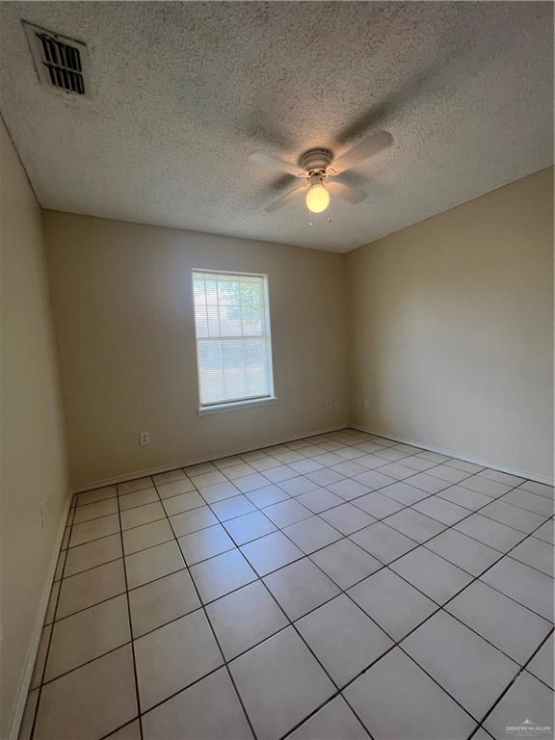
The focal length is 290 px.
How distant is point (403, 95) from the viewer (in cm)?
149

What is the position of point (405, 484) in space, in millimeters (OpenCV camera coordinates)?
(1116, 998, 2543)

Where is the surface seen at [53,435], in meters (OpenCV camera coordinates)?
(-1.59, 0.46, 2.06)

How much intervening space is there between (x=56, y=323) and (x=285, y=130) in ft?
7.72

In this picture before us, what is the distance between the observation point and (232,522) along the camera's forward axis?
6.86 feet

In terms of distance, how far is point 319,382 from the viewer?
4039 millimetres

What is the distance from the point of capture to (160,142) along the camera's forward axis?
1.75 metres

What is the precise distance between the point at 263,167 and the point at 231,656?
8.87 ft

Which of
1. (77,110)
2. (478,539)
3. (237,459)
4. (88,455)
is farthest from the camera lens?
(237,459)

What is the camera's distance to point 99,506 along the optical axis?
239 centimetres

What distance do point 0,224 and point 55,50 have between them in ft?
2.45

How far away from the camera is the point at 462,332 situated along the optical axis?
9.45 ft

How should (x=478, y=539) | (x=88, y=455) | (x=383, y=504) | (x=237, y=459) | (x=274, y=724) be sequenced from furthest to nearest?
(x=237, y=459), (x=88, y=455), (x=383, y=504), (x=478, y=539), (x=274, y=724)

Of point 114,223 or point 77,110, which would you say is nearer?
point 77,110

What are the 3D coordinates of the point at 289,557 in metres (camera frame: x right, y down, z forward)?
(0.07, 1.11, 1.72)

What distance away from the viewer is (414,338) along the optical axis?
333cm

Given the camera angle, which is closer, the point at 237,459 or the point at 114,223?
the point at 114,223

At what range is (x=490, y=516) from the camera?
202 centimetres

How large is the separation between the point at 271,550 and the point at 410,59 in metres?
2.62

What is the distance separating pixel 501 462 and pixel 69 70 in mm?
3957

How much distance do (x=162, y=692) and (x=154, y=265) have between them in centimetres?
300

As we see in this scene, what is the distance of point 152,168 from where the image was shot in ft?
6.54

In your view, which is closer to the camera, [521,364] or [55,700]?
[55,700]
